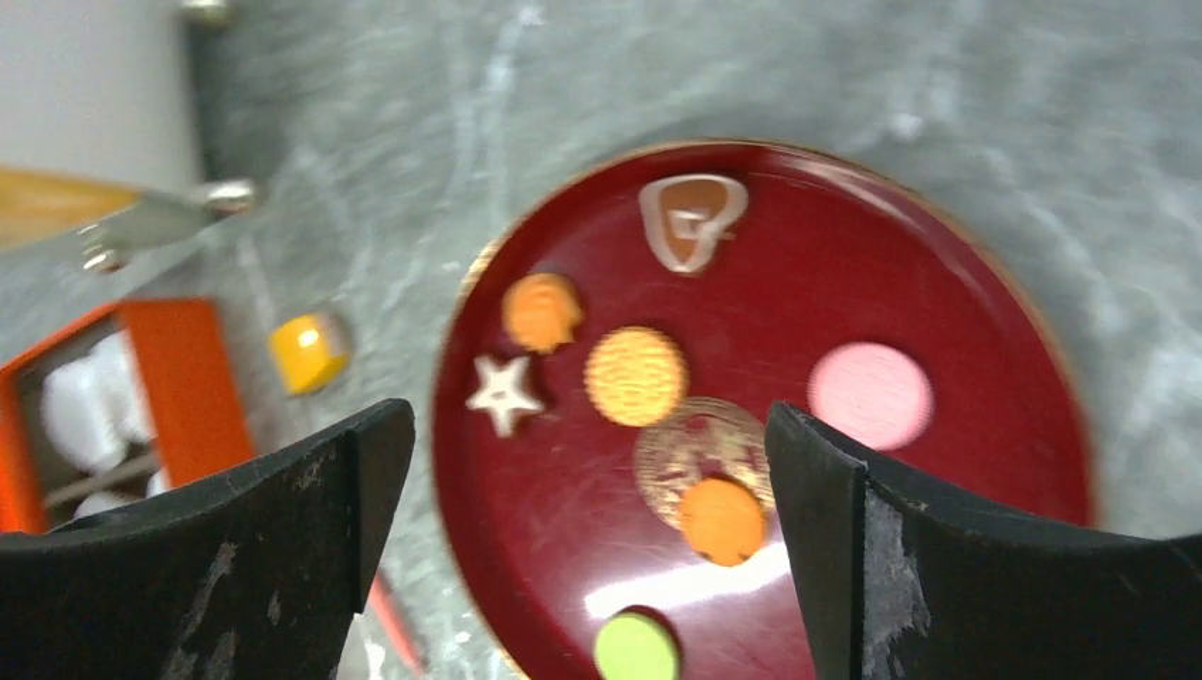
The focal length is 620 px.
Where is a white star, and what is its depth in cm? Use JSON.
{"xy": [502, 397], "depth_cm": 33.0}
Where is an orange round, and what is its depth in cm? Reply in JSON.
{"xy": [723, 524], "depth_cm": 29.0}
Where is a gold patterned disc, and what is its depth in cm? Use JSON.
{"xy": [703, 445], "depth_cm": 29.7}
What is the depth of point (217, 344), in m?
0.441
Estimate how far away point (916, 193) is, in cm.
23.9
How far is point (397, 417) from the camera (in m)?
0.138
